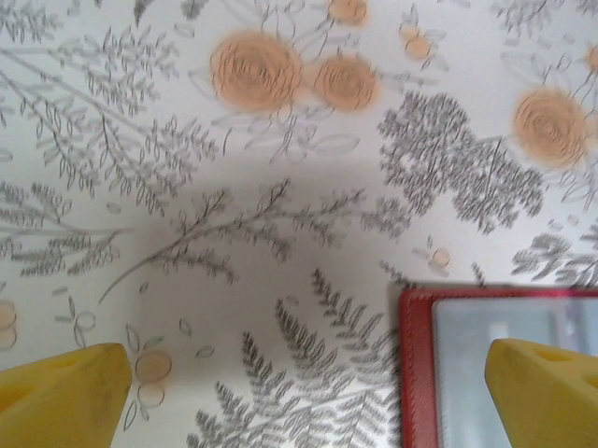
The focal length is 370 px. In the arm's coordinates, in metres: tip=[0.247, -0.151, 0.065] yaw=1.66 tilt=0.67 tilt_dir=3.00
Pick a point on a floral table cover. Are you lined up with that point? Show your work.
Floral table cover: pixel (234, 176)
Where the gripper would land, going straight down: (284, 336)
Gap right in the picture ≈ -0.021 m
Gap up in the picture ≈ 0.065 m
Picture right, in the arm's axes = (cos(yaw), sin(yaw)) = (cos(1.66), sin(1.66)) = (-0.089, 0.996)
Picture up, in the arm's axes = (-sin(yaw), cos(yaw)) = (-0.996, -0.089)
Move = gap right · picture right + gap up · picture up = -0.021 · (-0.089, 0.996) + 0.065 · (-0.996, -0.089) = (-0.063, -0.027) m
Target = tip + move = (0.247, -0.151) + (-0.063, -0.027) = (0.184, -0.178) m
Length of the move = √((-0.063)² + (-0.027)²) = 0.069 m
Lined up (within 0.02 m)? 0.069 ≥ 0.02, so no
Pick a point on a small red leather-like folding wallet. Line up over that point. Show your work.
Small red leather-like folding wallet: pixel (449, 326)
Where the gripper would land, going straight down: (284, 336)
Gap right in the picture ≈ 0.068 m
Gap up in the picture ≈ 0.003 m
Picture right, in the arm's axes = (cos(yaw), sin(yaw)) = (cos(1.66), sin(1.66)) = (-0.089, 0.996)
Picture up, in the arm's axes = (-sin(yaw), cos(yaw)) = (-0.996, -0.089)
Move = gap right · picture right + gap up · picture up = 0.068 · (-0.089, 0.996) + 0.003 · (-0.996, -0.089) = (-0.009, 0.067) m
Target = tip + move = (0.247, -0.151) + (-0.009, 0.067) = (0.238, -0.084) m
Length of the move = √((-0.009)² + 0.067²) = 0.068 m
Lined up to begin with (within 0.02 m)? 0.068 ≥ 0.02, so no
